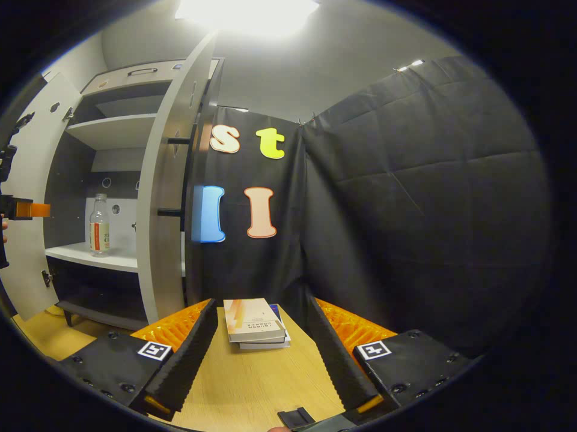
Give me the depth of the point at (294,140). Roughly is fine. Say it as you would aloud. one hundred twenty-three centimetres
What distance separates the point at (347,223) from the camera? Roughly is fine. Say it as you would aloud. eighty-nine centimetres
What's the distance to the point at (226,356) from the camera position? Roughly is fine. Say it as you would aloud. forty-two centimetres
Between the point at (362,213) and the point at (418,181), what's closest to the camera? the point at (418,181)
